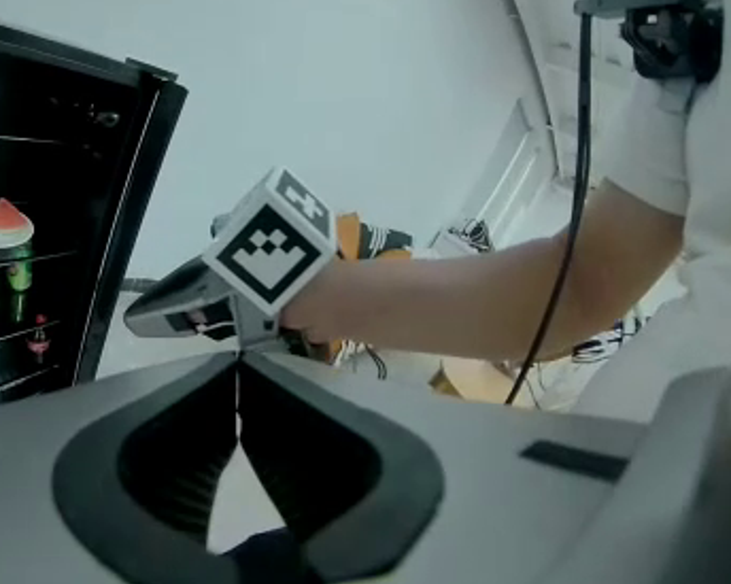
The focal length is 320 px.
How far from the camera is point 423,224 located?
2896mm

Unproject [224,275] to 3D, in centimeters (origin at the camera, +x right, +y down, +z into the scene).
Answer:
(-9.3, -0.8, 20.3)

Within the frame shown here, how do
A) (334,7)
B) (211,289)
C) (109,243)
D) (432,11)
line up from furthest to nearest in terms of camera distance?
(432,11)
(334,7)
(109,243)
(211,289)

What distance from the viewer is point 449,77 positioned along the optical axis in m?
1.916

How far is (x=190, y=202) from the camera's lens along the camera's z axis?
46.66 inches

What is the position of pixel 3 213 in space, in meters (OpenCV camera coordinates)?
(-0.607, -0.093, 0.310)

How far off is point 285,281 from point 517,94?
358.5cm

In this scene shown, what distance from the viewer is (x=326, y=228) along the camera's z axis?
8.78 inches

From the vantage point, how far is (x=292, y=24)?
0.967 meters

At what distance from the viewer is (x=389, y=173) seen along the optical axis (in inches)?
81.05

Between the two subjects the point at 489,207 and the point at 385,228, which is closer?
the point at 385,228

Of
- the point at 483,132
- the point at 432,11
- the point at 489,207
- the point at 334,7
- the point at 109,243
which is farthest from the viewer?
the point at 489,207

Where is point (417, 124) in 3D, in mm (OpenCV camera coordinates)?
(390, -1038, 1955)

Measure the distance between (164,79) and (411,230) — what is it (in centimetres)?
252.8

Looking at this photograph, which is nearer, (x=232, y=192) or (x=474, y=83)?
(x=232, y=192)

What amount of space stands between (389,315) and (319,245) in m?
0.091

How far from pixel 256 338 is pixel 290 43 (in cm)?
129.4

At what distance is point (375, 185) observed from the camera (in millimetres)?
2031

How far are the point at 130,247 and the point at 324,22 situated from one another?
4.052 feet

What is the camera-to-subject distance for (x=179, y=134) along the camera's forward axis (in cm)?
95.1

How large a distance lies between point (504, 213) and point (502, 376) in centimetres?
368.1

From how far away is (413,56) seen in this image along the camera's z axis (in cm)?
155.4

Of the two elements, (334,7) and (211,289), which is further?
(334,7)
